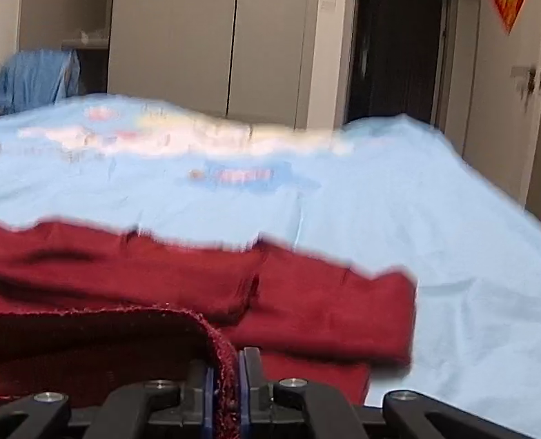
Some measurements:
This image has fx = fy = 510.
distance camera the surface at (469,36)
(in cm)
approximately 389.9 cm
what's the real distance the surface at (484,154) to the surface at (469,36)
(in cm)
approximately 174.1 cm
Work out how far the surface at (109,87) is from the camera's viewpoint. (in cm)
approximately 317.6 cm
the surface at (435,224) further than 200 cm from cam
no
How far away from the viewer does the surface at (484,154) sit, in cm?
approximately 270.0 cm
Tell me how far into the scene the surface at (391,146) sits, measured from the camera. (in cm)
approximately 136.6 cm
